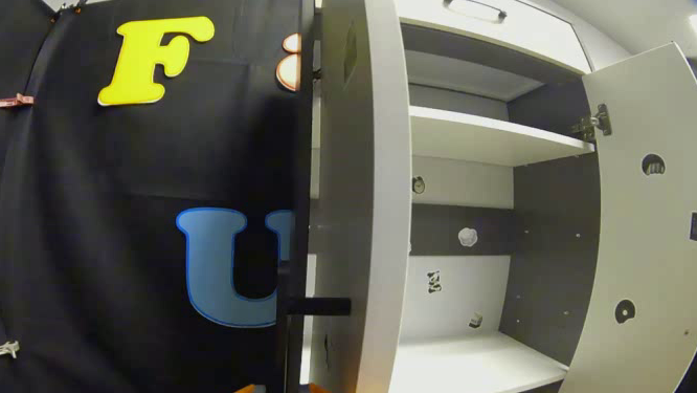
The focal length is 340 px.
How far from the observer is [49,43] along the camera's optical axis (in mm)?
150

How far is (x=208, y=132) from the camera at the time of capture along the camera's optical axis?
0.18 meters

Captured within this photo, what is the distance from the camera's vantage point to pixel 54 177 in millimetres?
151

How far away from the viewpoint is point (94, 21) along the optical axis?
15.8 cm

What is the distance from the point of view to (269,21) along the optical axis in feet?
0.60

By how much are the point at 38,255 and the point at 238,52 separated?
194 mm

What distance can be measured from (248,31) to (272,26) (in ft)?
0.05

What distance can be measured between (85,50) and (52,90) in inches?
1.50

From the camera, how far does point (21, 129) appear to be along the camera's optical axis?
0.14 m

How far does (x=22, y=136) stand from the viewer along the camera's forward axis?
0.466 ft

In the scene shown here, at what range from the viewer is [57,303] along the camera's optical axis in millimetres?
145

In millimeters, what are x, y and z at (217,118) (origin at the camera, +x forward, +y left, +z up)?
(180, 73, 52)

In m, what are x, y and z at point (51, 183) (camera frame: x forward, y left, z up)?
(0.150, 0.180, 0.016)

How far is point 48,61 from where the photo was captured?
150 mm

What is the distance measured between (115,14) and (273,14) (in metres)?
0.11

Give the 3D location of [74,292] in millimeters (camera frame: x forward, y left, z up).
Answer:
(150, 166, -64)

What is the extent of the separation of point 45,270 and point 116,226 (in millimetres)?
66

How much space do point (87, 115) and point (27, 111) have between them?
5.6 cm
